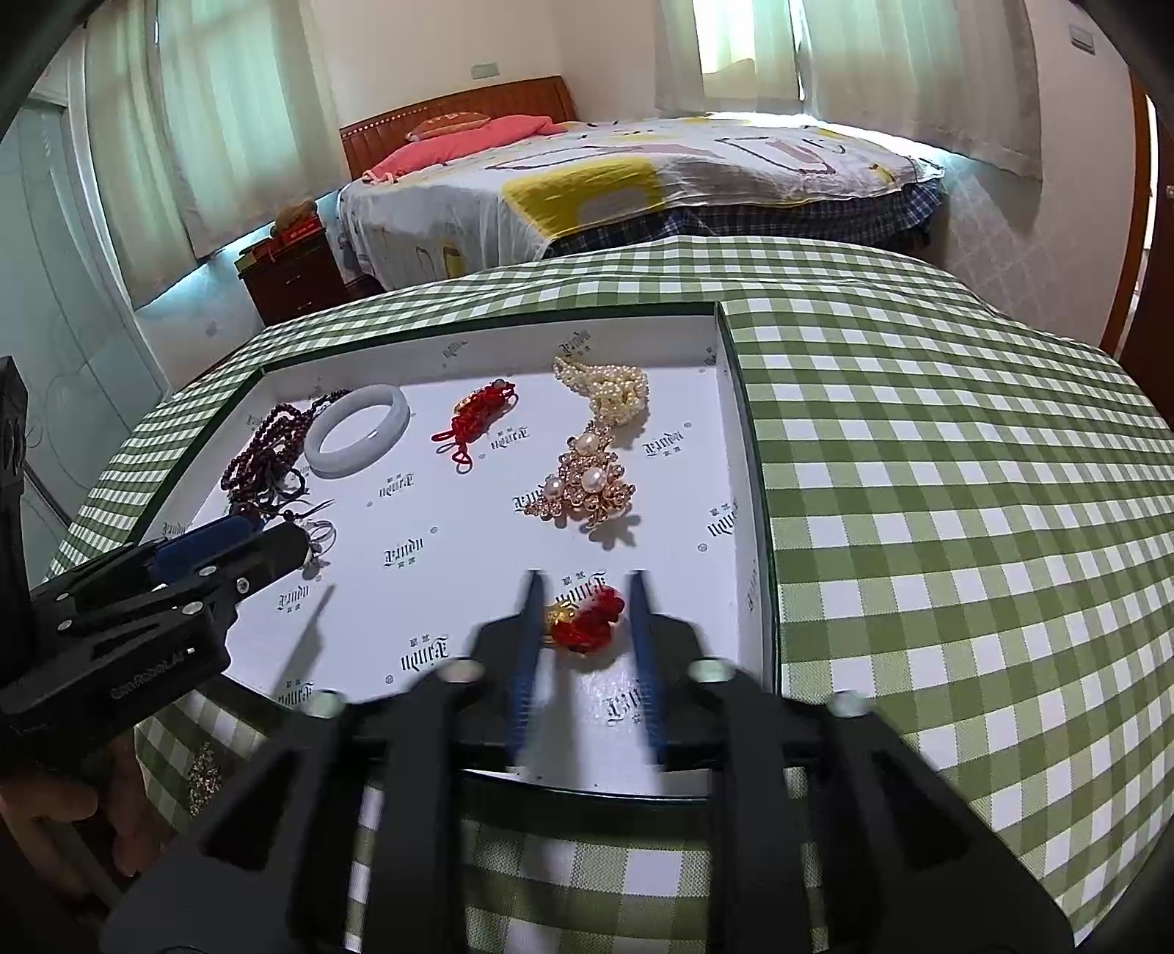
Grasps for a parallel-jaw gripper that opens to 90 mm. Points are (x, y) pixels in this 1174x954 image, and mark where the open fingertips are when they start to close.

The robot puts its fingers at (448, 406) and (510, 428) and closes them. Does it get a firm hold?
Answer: Yes

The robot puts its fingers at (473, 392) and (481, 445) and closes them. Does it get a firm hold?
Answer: No

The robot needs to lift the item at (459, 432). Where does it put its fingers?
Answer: [[452, 407], [508, 422]]

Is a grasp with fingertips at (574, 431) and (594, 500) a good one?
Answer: No

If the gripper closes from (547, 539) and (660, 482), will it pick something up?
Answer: Yes

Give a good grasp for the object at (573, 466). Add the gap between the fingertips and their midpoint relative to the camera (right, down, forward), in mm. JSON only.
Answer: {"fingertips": [[566, 420], [624, 575]], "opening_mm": 88, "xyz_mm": [1, 5, 178]}

